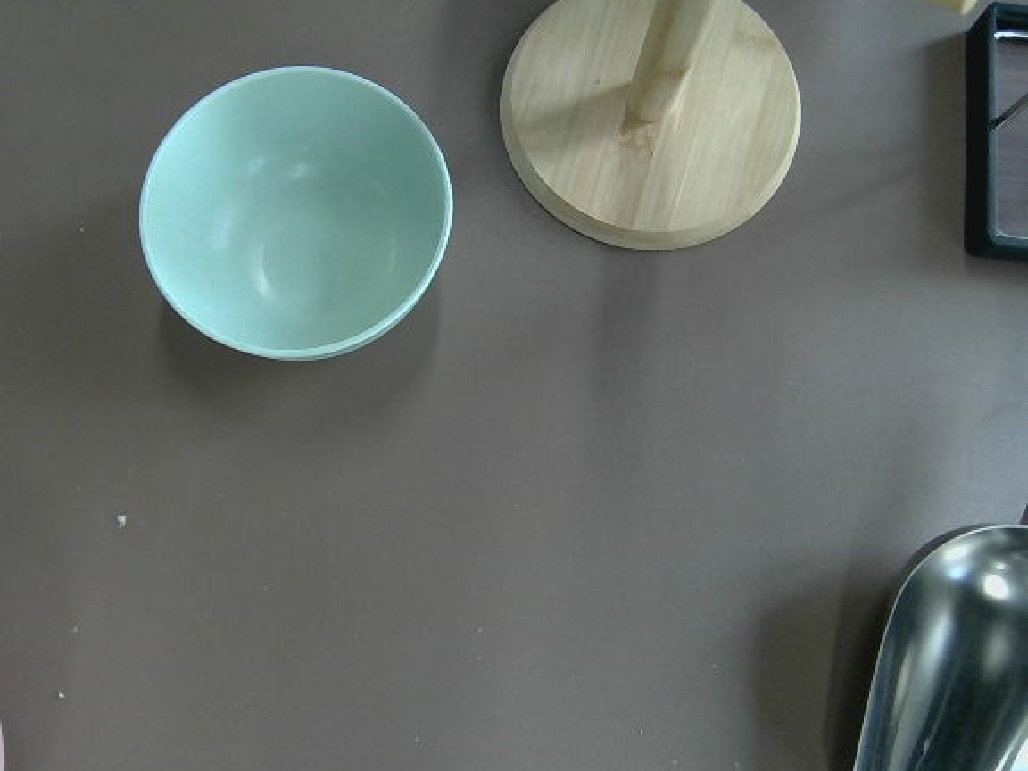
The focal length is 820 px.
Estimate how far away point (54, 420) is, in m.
0.394
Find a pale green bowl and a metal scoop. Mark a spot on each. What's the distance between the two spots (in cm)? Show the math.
Pale green bowl: at (291, 206), depth ≈ 40.3 cm
Metal scoop: at (948, 705), depth ≈ 34.6 cm
Gap across the image ≈ 36.5 cm
Depth gap = 40.3 - 34.6 = 5.7 cm
Total distance = sqrt(gap across the image^2 + depth gap^2) = sqrt(36.5^2 + 5.7^2) = 36.9 cm
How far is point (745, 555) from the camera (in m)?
0.379
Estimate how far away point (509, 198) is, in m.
0.415
